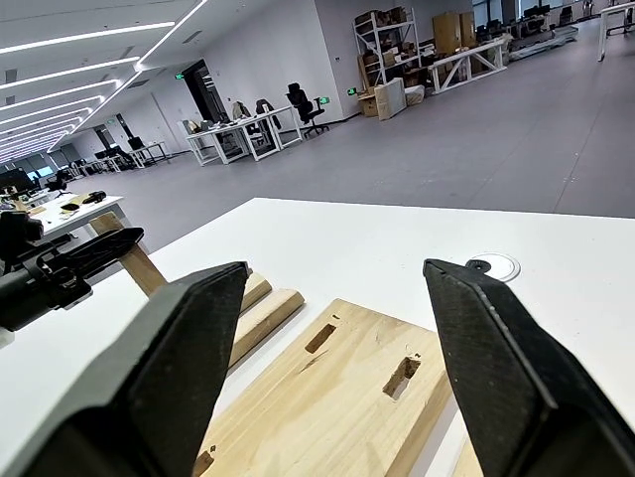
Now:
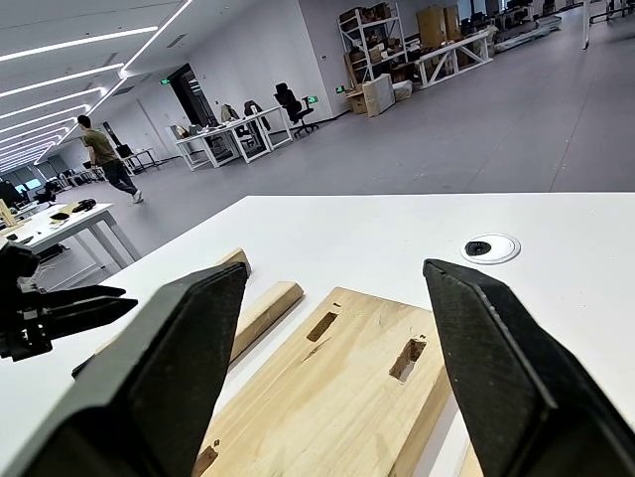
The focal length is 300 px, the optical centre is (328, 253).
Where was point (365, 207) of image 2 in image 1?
[370, 217]
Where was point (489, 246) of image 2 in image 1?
[489, 266]
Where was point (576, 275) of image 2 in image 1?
[573, 302]
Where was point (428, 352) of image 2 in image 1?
[422, 371]
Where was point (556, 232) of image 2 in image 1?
[556, 255]
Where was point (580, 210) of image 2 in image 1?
[582, 234]
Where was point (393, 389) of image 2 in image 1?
[386, 406]
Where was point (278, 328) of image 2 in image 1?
[278, 335]
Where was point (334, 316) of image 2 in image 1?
[333, 328]
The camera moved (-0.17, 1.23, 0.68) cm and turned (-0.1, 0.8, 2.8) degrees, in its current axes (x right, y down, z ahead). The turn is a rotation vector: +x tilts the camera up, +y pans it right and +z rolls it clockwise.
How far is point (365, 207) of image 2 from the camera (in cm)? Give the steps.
In image 1: (370, 217)
Lens distortion: small
With the camera's turn undone = (370, 217) rotated by (0.1, -0.8, -2.8) degrees = (364, 215)
Shift in y = 215 - 207 = 8 px, too small to triangulate
Depth ≈ 51.8 cm
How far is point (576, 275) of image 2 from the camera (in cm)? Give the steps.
In image 1: (573, 302)
Lens distortion: small
With the camera's turn undone = (573, 302) rotated by (0.1, -0.8, -2.8) degrees = (568, 289)
Shift in y = 289 - 275 = 14 px
Pixels from centre = 289 - 253 = 36 px
Depth = (focal length · move down - pixels from centre · move ahead) / shift = (300 · 1.23 - 36 · 0.68) / 14 = (369 - 24.48) / 14 = 344.52 / 14 = 24.6 cm
